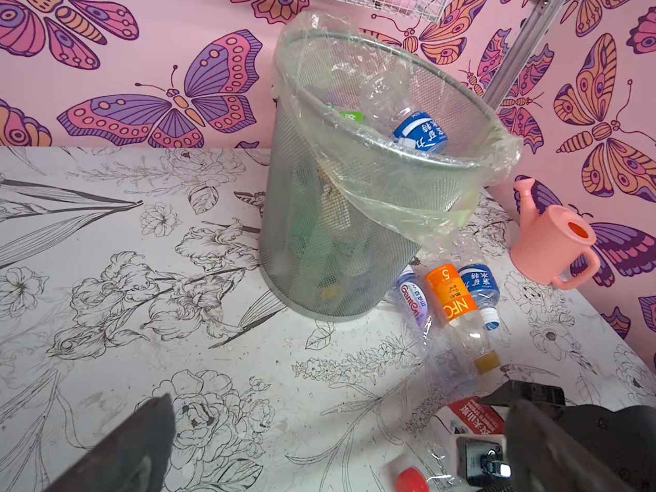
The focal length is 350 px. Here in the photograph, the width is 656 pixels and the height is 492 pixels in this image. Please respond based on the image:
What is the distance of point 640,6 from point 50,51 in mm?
980

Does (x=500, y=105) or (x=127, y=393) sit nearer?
(x=127, y=393)

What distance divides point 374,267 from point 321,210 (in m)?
0.10

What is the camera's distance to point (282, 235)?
431 mm

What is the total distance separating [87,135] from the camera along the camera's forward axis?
58.4 centimetres

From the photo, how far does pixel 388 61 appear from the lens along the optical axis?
18.18 inches

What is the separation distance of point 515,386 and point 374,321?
0.20 m

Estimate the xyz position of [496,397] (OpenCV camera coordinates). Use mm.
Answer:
(186, 155, 390)

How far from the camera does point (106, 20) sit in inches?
19.03

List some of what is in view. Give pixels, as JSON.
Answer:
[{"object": "grey mesh bin", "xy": [328, 239]}]

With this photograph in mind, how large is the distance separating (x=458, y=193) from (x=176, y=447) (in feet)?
1.18

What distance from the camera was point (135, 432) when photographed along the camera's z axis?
83 millimetres

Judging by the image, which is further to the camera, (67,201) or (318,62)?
(67,201)

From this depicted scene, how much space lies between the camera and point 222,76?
1.956 feet

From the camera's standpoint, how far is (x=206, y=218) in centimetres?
55.7

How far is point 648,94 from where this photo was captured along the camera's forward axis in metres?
0.60

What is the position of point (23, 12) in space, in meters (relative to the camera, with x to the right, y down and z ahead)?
(-0.391, -0.283, 0.446)

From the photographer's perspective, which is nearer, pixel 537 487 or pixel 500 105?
pixel 537 487
